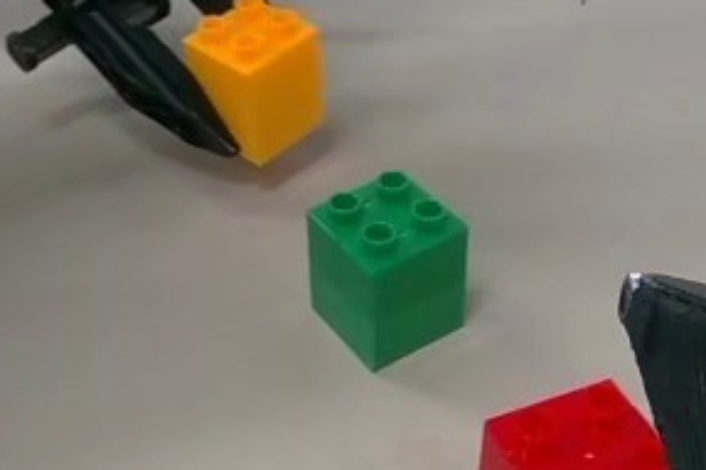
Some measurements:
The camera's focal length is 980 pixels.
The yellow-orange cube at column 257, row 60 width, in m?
0.037 metres
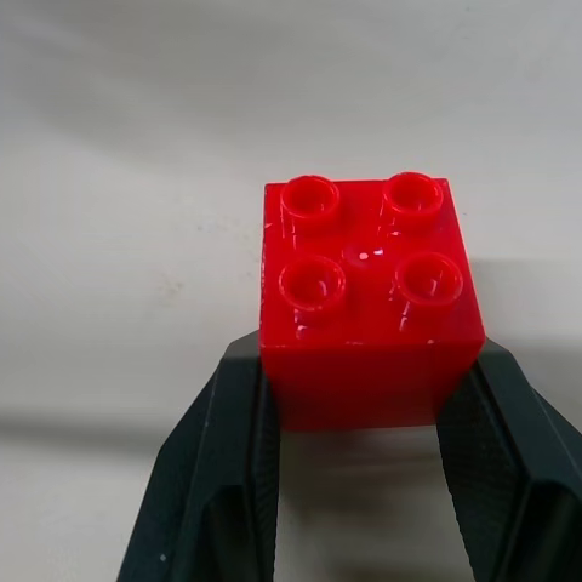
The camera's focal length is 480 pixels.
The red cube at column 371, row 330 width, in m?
0.031 metres
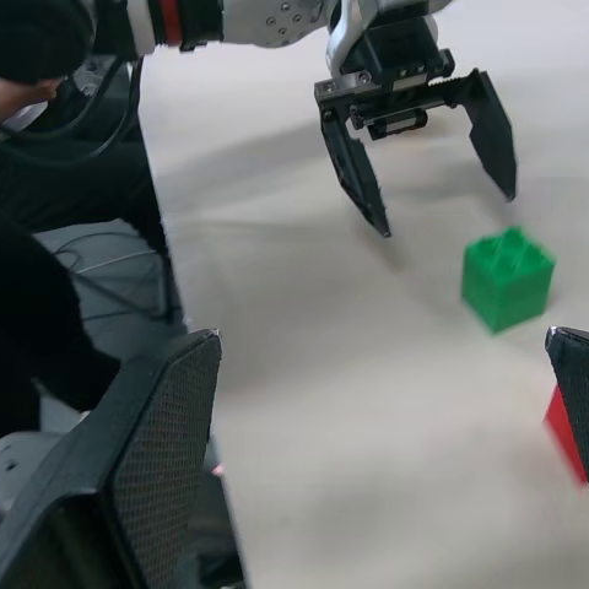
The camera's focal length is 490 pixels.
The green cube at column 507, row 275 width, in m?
0.047 metres
